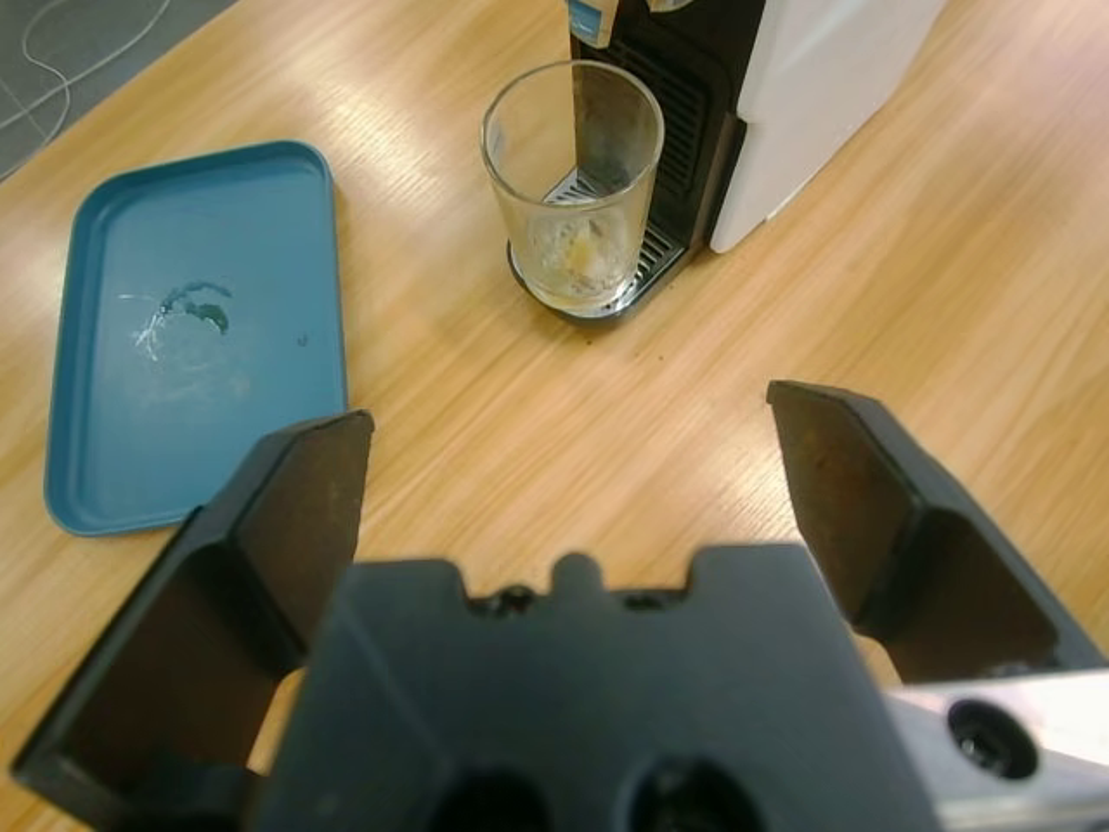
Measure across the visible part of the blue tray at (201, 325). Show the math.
True size ~ 17.0 cm
Opposite edges: (58, 347), (339, 328)
Size in the image = sqrt((339 - 58)**2 + (347 - 328)**2) = 282 px
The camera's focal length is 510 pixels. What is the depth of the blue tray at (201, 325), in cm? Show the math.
Depth = focal length * true size / size in the image = 510 * 17.0 / 282 = 30.7 cm
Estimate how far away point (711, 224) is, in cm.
27.9
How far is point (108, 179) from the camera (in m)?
0.324
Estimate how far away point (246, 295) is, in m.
0.313
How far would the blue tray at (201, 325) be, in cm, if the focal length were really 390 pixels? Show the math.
Depth = focal length * true size / size in the image = 390 * 17.0 / 282 = 23.5 cm
